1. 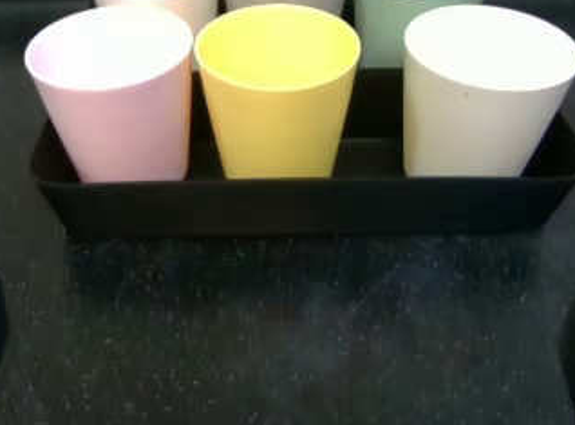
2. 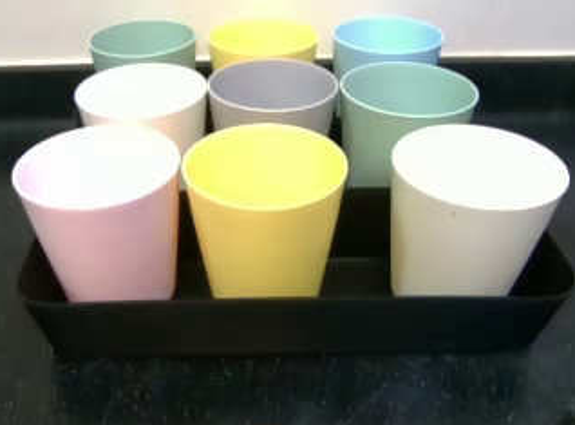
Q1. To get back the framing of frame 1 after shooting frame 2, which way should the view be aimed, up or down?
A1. down

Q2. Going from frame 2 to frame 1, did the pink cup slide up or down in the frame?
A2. up

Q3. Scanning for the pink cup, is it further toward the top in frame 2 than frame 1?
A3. no

